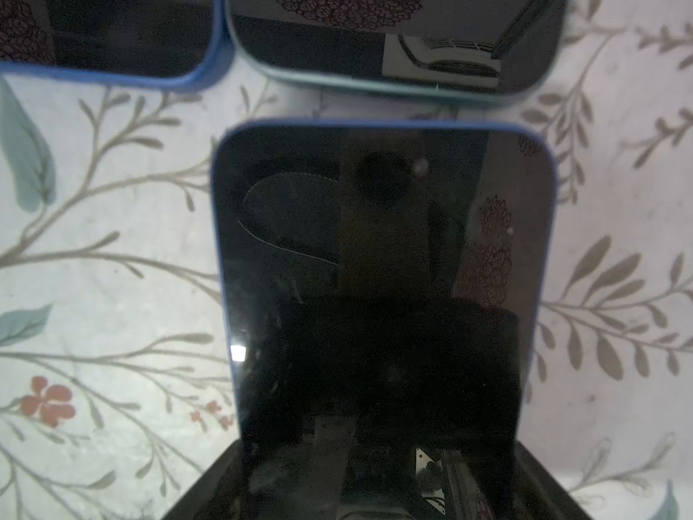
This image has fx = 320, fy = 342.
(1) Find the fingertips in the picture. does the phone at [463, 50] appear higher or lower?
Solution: higher
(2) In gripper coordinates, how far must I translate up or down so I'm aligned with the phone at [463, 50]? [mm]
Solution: up by 97 millimetres
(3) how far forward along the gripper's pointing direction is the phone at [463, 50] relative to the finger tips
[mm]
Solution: around 18 millimetres
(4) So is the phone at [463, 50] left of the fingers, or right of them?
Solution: right
